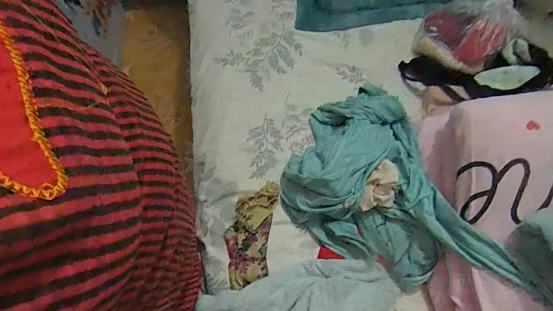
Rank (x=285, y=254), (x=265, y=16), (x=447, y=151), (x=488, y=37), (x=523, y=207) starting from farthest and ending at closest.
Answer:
(x=265, y=16) → (x=488, y=37) → (x=285, y=254) → (x=447, y=151) → (x=523, y=207)

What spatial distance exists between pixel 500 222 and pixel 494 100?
21.9 cm

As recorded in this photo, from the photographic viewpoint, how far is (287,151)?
2.663 ft

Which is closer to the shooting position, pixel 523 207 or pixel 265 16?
pixel 523 207

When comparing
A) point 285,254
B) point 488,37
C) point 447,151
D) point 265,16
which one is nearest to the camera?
point 447,151

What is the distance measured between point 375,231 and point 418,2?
0.680 m

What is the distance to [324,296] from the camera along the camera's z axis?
0.648 m

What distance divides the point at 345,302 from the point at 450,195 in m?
0.292

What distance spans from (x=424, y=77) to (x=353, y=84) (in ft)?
0.612

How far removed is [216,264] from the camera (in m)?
0.719

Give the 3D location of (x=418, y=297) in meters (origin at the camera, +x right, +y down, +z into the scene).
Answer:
(0.318, 0.317, 0.729)

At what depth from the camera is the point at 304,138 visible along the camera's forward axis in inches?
32.47

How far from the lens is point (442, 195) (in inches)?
25.21

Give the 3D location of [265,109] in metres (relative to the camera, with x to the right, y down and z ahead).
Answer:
(-0.028, -0.118, 0.848)

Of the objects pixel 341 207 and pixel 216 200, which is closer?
pixel 341 207

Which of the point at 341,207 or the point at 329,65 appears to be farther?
the point at 329,65

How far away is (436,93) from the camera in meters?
0.847

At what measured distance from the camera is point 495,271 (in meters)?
0.558

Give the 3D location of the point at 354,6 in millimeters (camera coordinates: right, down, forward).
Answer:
(232, -446, 977)

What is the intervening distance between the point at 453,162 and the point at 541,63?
39.0cm

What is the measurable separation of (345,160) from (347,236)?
0.564 feet

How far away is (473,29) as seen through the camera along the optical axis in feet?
2.730

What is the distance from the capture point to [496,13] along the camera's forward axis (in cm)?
81.4
